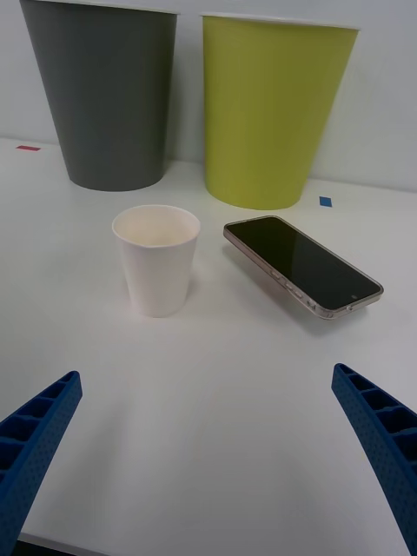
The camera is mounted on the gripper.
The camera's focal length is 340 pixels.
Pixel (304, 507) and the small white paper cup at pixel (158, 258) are 18.6 centimeters apart.
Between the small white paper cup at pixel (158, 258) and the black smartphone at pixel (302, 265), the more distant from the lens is the black smartphone.
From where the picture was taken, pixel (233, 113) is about 44.0 centimeters away.
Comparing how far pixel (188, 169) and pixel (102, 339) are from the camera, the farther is pixel (188, 169).
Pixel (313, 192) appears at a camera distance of 58.7 centimeters.
